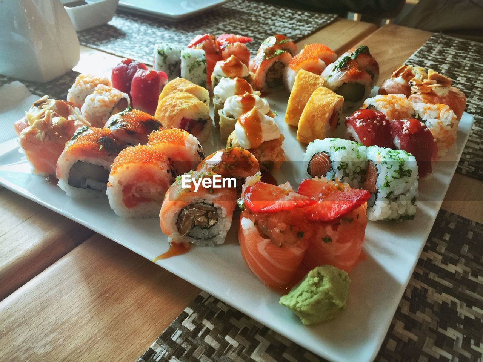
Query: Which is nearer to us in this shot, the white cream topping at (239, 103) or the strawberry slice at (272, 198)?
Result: strawberry slice
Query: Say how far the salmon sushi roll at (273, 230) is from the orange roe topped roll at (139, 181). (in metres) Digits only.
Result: 0.080
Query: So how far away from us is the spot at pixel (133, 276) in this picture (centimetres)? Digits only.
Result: 24.2
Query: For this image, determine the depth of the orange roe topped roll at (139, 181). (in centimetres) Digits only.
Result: 26.0
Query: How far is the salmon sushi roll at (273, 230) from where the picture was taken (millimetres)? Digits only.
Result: 225
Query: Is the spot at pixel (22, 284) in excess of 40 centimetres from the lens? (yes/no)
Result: No.
